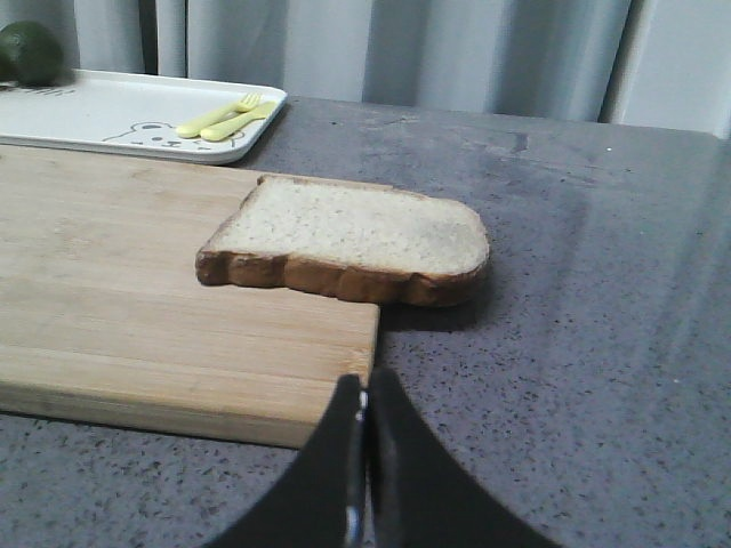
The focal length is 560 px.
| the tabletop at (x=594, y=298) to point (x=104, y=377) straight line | 25.1 cm |
